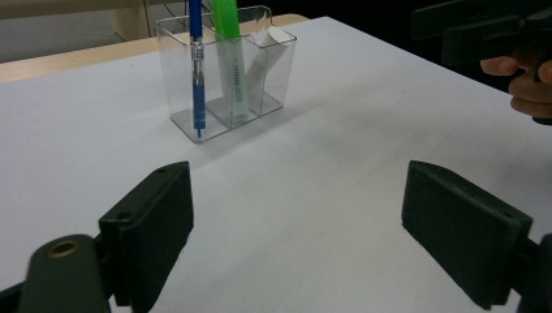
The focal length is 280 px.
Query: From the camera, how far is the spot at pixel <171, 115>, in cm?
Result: 30.4cm
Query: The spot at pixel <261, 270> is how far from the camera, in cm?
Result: 20.0cm
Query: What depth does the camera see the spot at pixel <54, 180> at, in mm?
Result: 231mm
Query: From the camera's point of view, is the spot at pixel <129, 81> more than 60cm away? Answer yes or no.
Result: no
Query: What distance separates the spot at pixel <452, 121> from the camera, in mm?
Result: 383mm
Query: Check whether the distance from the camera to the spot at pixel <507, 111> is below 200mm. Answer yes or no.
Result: no
